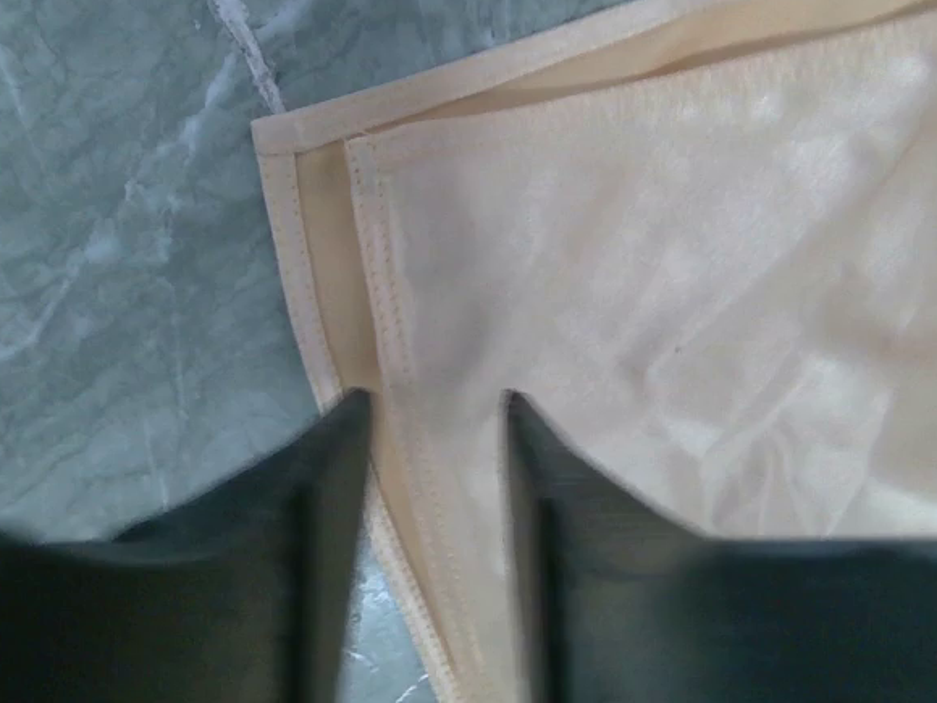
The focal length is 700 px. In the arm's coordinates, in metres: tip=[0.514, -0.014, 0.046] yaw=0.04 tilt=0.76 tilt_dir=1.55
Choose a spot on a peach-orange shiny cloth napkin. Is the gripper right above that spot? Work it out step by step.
Peach-orange shiny cloth napkin: at (750, 217)
Spot straight below the gripper: (434, 372)
Gap right in the picture ≈ 0.080 m
Gap up in the picture ≈ 0.040 m
Picture right, in the arm's axes = (cos(yaw), sin(yaw)) = (cos(0.04), sin(0.04)) = (0.999, 0.040)
Picture up, in the arm's axes = (-sin(yaw), cos(yaw)) = (-0.040, 0.999)
Move = gap right * picture right + gap up * picture up = 0.080 * (0.999, 0.040) + 0.040 * (-0.040, 0.999) = (0.078, 0.043) m
Target = tip + move = (0.514, -0.014) + (0.078, 0.043) = (0.592, 0.029) m
Length of the move = sqrt(0.078^2 + 0.043^2) = 0.089 m
Lined up (within 0.02 m)? 0.089 >= 0.02, so no
